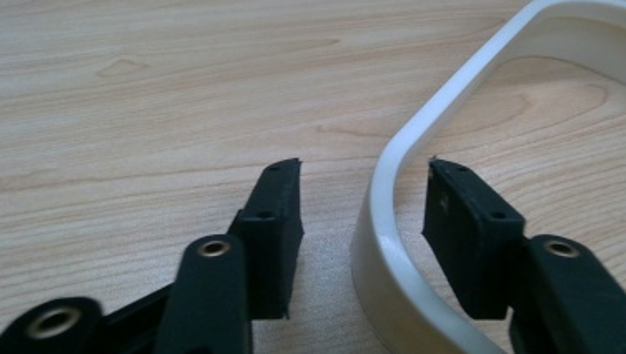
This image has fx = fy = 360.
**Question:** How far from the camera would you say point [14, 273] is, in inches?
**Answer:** Approximately 4.4 in

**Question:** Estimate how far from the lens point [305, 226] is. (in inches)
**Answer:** Approximately 4.8 in

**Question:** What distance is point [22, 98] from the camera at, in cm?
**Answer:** Approximately 15.5 cm

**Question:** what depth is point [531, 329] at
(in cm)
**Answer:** Approximately 6.2 cm

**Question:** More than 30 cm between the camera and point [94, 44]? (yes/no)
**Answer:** No

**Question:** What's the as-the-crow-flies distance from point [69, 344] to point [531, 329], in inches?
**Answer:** Approximately 2.9 in

